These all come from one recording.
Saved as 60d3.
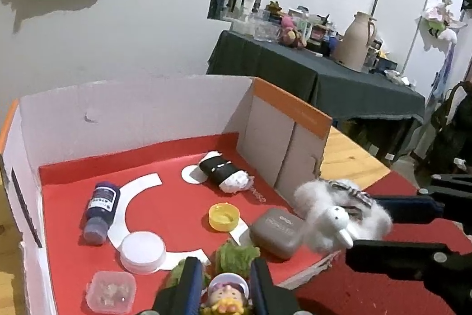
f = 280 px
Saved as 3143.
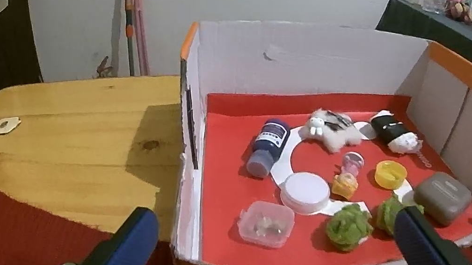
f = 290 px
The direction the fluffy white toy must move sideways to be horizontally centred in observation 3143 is left.
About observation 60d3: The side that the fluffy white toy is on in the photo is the right.
